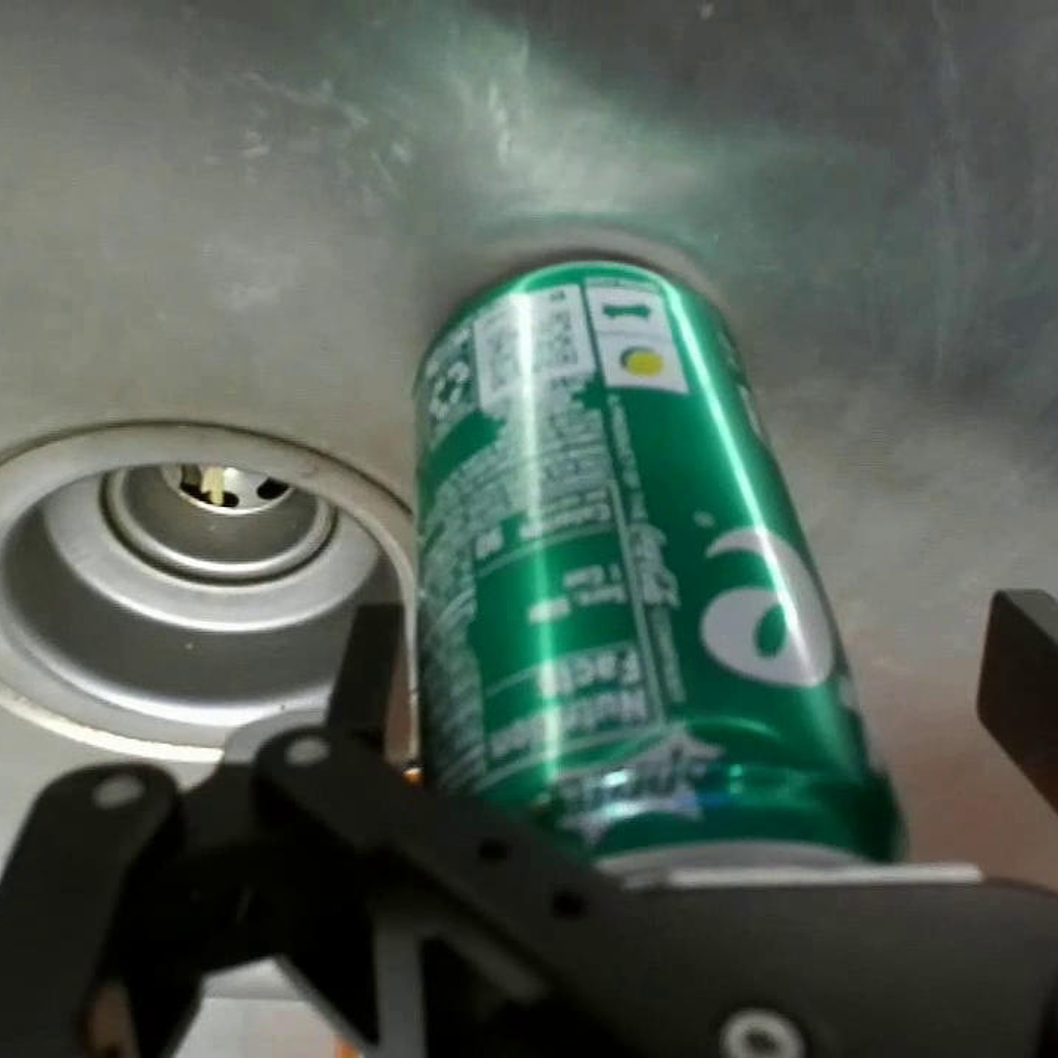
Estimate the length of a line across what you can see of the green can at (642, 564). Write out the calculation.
Real size ≈ 5.4 cm
Edge pixels: (419, 573), (811, 558)
Size in the image = sqrt((811 - 419)^2 + (573 - 558)^2) = 392 px
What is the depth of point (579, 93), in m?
0.156
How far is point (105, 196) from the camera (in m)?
0.164
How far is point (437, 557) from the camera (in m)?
0.152
